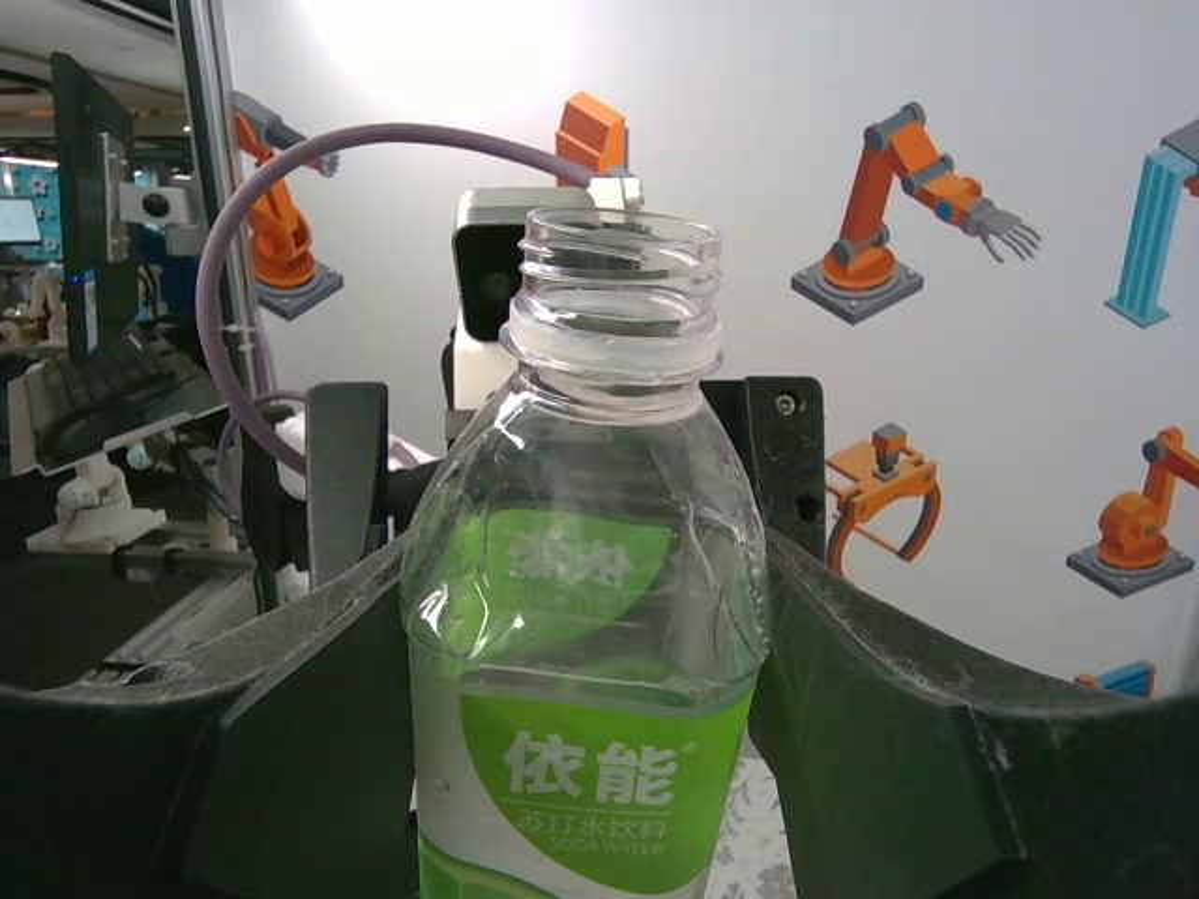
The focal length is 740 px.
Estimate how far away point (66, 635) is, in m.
1.09
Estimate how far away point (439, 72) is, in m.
0.69
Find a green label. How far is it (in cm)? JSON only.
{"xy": [613, 791], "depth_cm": 11.4}
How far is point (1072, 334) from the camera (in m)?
0.70
